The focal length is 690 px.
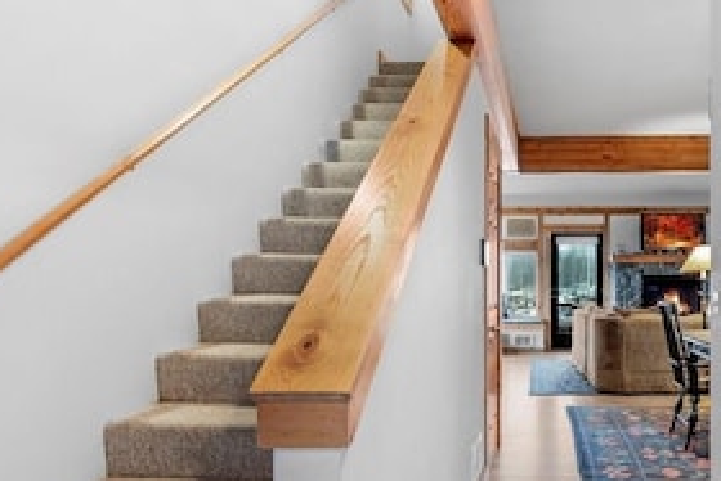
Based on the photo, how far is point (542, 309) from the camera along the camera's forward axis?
12578 mm

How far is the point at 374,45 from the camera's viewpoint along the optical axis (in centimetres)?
548

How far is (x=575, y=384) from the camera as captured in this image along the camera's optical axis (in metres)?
7.85

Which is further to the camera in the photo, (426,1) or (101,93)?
(426,1)

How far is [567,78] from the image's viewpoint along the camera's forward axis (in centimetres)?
516

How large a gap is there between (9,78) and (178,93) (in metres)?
0.86

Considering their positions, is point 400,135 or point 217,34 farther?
point 217,34

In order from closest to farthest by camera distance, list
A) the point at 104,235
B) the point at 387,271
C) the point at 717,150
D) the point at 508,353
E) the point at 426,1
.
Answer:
1. the point at 387,271
2. the point at 104,235
3. the point at 717,150
4. the point at 426,1
5. the point at 508,353

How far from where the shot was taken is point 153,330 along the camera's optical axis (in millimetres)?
2707

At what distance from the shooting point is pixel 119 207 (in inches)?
102

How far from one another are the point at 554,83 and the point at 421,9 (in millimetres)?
2076

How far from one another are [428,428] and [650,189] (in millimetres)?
10171

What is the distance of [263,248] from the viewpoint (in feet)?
11.6

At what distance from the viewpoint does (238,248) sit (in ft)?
11.0

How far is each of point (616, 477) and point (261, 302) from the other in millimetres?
2486

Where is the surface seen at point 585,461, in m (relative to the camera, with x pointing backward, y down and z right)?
(-4.31, 1.47, 1.50)

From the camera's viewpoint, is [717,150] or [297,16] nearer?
[717,150]

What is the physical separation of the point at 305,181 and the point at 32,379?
2.14 m

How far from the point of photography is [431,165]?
1909 mm

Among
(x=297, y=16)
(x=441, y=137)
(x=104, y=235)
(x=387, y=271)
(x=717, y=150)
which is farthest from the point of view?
(x=297, y=16)

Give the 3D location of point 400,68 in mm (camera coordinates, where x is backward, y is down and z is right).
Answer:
(-5631, -1357, 372)

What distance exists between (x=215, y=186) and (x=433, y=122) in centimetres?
133

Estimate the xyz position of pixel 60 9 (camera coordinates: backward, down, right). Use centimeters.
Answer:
(-234, -68, -85)
